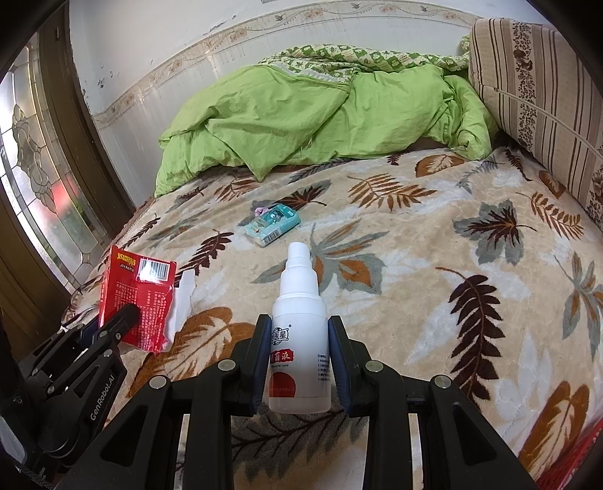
Image-space vertical direction needed to move the tissue pack onto the white bottle: up or down? down
Does the tissue pack span less than 6 cm in width? (Y/N) N
Does the white bottle span more than 1 cm in width? (Y/N) Y
In comparison to the tissue pack, how is the white bottle placed relative to the camera: closer or farther? closer
